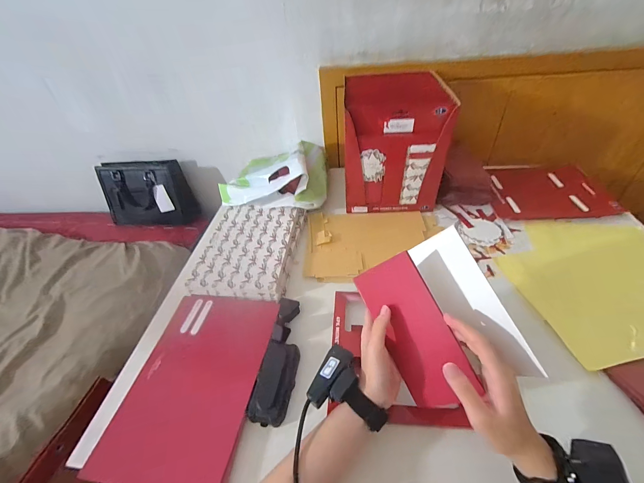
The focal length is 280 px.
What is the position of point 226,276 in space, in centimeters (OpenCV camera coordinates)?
(-17.8, 6.5, 52.6)

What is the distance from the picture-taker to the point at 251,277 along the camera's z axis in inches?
20.45

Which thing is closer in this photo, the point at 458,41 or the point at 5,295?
the point at 458,41

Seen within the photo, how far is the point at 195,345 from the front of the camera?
1.559 ft

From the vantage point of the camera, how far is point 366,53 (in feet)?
2.224

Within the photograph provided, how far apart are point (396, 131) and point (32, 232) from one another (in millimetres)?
1158

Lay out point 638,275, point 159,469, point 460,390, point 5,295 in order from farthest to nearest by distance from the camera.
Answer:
point 5,295 → point 638,275 → point 159,469 → point 460,390

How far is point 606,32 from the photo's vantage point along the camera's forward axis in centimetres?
62.1

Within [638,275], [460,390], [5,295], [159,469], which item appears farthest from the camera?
[5,295]

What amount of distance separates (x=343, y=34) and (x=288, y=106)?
0.221m

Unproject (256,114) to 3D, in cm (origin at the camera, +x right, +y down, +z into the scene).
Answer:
(-19.3, -37.3, 83.2)

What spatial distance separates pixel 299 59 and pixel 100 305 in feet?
2.537

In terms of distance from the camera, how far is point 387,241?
0.588 metres

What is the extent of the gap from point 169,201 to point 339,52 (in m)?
0.659

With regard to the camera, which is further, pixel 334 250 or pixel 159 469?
pixel 334 250

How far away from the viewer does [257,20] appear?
69.7 cm

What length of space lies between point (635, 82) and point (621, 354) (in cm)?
65.5

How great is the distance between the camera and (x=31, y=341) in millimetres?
629

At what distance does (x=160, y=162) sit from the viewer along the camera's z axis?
0.877 meters

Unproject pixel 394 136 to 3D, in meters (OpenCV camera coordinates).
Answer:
(0.141, -0.204, 0.552)

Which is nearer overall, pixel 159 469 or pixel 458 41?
pixel 159 469

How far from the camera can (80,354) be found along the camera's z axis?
1.893 feet

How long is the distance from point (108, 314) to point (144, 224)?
1.282ft
